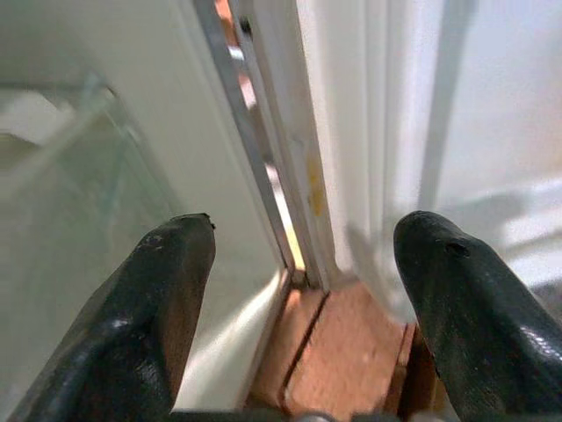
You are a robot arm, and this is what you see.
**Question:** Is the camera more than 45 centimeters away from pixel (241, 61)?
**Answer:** No.

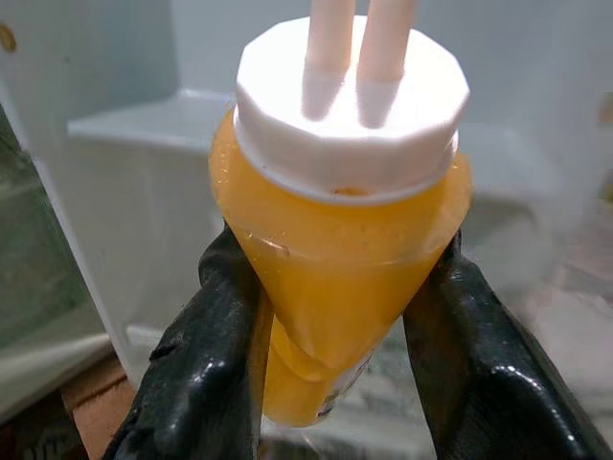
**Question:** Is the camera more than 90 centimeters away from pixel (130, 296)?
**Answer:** No.

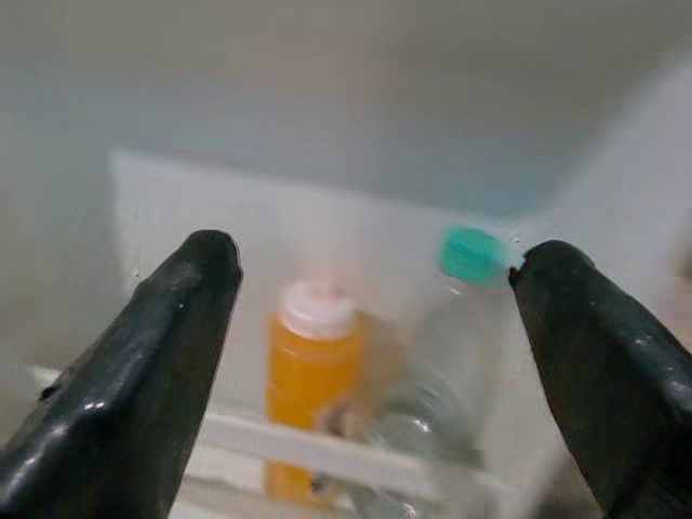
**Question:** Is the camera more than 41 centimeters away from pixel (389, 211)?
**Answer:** No.

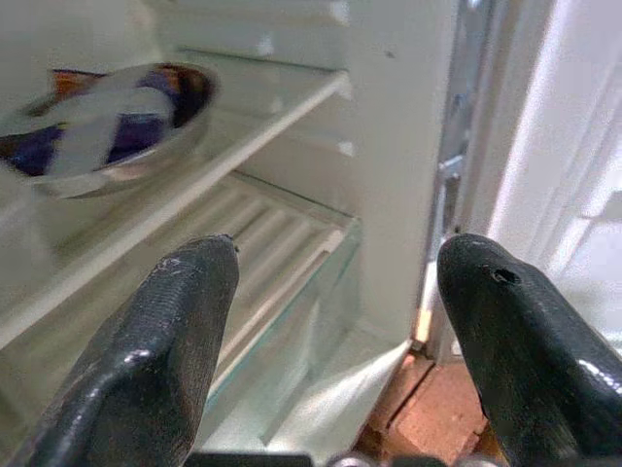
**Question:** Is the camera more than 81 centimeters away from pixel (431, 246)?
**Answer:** No.

